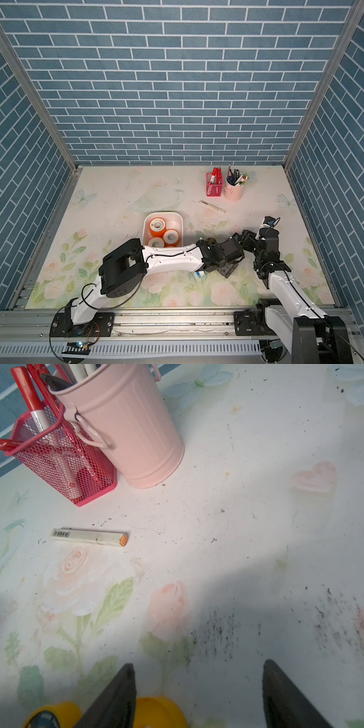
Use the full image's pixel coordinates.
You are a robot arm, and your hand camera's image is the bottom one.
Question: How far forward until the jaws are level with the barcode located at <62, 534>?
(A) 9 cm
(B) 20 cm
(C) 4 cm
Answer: B

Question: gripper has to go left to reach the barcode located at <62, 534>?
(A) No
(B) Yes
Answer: B

